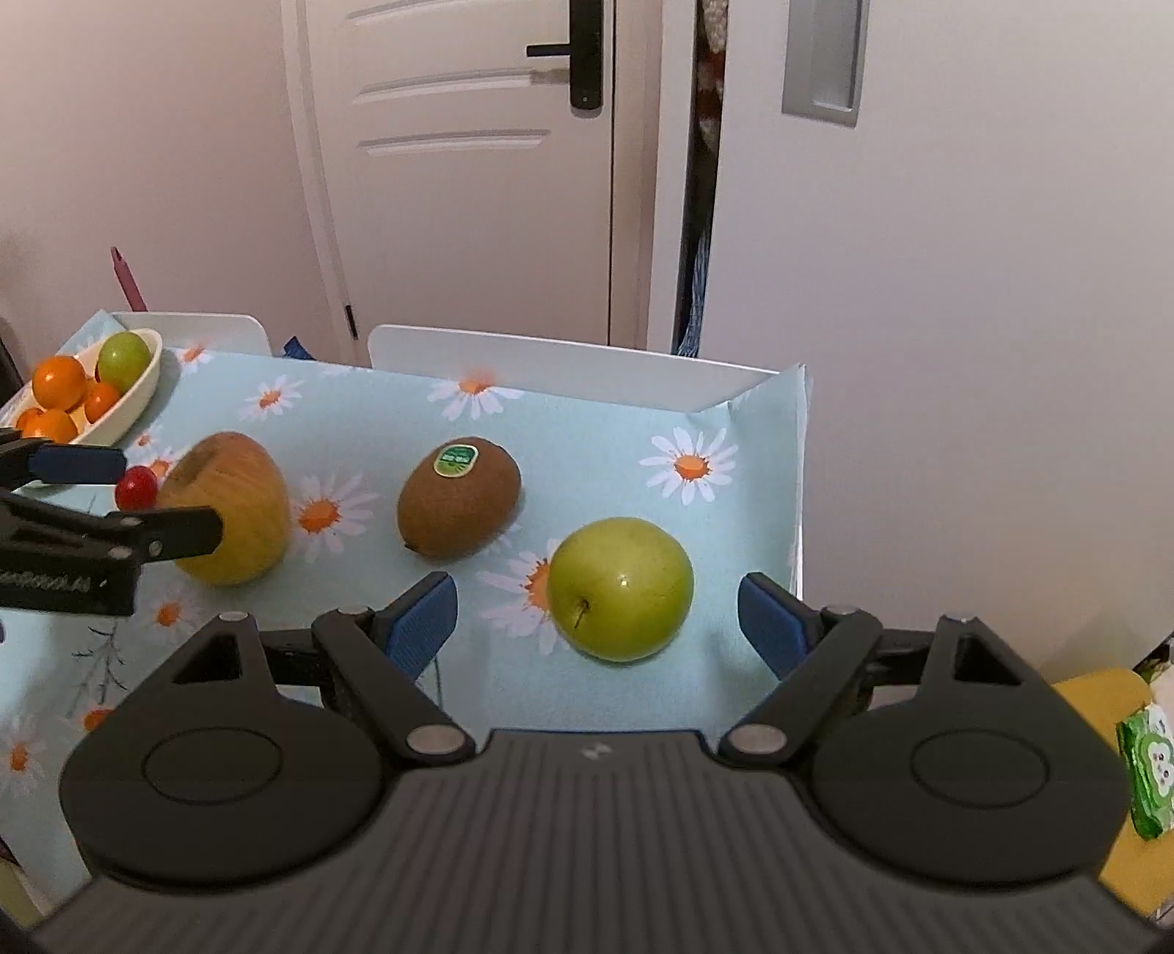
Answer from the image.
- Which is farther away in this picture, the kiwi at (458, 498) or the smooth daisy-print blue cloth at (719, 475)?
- The smooth daisy-print blue cloth.
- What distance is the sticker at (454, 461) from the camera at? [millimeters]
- 238 millimeters.
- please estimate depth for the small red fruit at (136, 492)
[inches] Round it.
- 9 inches.
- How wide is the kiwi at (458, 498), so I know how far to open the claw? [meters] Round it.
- 0.06 meters.
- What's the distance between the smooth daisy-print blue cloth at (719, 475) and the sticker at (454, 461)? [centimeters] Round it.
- 13 centimeters.
